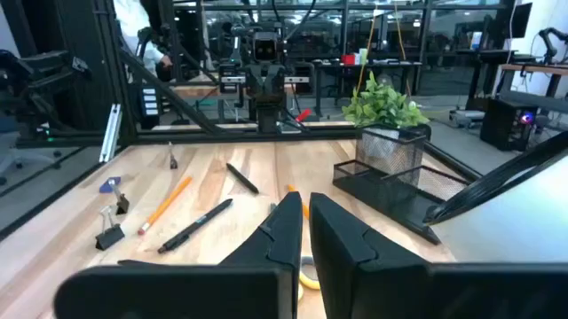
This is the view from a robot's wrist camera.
For alignment with the organizer at (390, 178), would you move the gripper left or right? Right
What's the depth of the organizer at (390, 178) in this frame, in metres? 0.428 m
